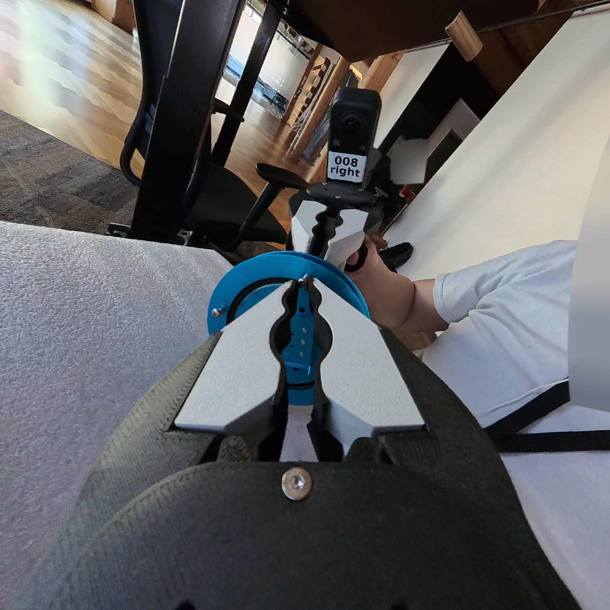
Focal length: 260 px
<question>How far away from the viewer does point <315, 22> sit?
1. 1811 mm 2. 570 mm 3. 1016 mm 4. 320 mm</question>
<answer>3</answer>
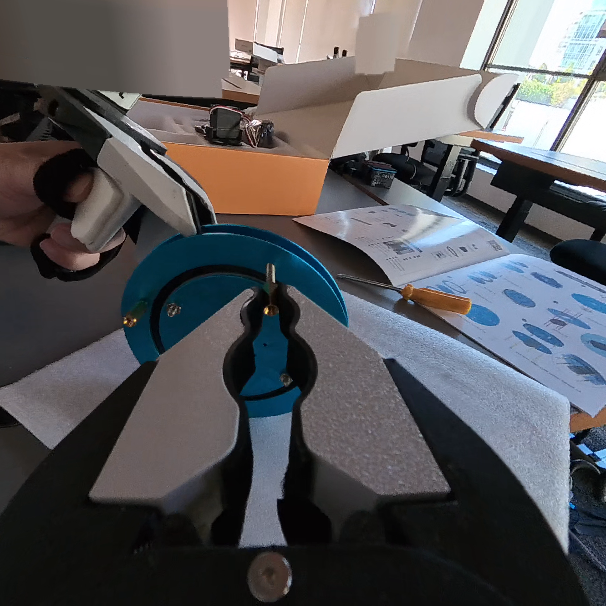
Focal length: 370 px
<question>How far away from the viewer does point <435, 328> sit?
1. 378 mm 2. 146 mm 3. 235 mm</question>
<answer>1</answer>
